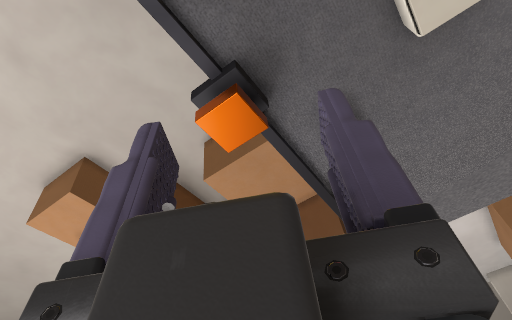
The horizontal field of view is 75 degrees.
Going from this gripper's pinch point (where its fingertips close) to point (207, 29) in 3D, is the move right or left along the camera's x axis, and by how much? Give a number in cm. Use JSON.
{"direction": "left", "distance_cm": 6.9}

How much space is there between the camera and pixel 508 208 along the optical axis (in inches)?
44.04

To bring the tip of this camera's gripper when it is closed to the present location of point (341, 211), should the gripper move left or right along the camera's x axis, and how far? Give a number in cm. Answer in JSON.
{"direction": "right", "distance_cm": 3.7}

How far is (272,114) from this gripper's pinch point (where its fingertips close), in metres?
0.48

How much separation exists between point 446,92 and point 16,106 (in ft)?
5.51

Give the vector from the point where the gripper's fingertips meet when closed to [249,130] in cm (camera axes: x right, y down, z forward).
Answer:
(-0.5, -3.4, 38.4)

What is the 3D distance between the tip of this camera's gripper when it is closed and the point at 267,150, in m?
1.29

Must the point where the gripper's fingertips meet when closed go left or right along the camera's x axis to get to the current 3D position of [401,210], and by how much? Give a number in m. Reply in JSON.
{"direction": "right", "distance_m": 0.043}

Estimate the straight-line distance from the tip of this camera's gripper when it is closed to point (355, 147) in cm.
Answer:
6.2

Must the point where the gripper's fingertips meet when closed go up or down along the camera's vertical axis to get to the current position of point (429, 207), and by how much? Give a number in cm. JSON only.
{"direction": "down", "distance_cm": 2.6}

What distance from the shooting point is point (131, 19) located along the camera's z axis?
51.21 inches

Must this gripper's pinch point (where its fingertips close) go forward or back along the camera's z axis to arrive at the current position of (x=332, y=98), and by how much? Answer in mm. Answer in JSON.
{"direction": "back", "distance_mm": 20}

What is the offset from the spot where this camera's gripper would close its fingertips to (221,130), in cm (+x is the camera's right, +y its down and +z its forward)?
(-5.0, -3.4, 37.8)

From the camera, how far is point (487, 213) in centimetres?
129.5

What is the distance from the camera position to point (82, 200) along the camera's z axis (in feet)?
5.19

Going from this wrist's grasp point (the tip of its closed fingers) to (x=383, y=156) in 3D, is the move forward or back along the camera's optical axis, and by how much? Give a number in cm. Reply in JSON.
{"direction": "back", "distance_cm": 5.3}

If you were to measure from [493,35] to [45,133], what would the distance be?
5.774ft

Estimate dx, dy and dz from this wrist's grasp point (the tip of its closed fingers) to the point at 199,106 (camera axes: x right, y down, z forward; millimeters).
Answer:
(-91, -78, 416)

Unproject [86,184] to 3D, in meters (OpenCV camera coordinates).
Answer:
(-0.833, 0.120, 1.641)

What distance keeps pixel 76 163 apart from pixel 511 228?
1.89 meters
